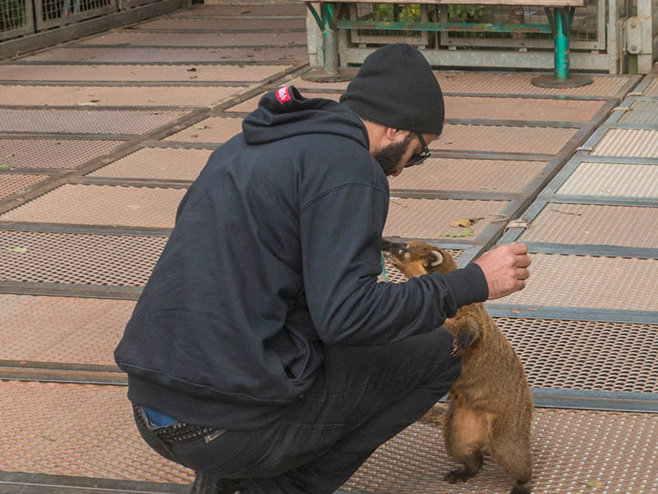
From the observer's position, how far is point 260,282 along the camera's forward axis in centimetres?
303

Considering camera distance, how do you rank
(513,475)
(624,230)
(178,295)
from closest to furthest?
(178,295), (513,475), (624,230)

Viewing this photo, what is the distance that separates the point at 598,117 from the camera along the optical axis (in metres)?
8.79

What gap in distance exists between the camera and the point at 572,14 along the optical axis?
988 cm

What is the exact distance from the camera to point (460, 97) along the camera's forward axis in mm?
9673

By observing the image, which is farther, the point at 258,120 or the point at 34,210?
the point at 34,210

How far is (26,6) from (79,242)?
642 cm

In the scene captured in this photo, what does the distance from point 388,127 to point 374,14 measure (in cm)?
805

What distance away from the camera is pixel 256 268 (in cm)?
302

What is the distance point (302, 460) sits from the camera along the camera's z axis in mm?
3233

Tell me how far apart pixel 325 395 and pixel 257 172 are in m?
0.61

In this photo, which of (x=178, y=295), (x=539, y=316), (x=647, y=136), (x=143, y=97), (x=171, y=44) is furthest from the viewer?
(x=171, y=44)

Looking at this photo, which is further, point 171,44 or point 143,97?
point 171,44

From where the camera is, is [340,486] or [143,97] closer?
[340,486]

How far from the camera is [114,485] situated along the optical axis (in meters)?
3.84

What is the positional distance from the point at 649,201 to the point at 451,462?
3.20m

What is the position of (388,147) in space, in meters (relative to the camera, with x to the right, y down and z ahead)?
(0.15, -0.26, 3.28)

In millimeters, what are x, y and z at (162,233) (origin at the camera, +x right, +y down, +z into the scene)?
(-841, -67, 6393)

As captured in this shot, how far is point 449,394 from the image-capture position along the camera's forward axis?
12.2 feet

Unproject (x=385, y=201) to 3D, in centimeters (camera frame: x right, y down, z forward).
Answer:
(13, -11, 302)

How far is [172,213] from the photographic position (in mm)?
6767

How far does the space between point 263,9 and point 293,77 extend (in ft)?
14.9

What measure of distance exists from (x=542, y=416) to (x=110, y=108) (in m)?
6.00
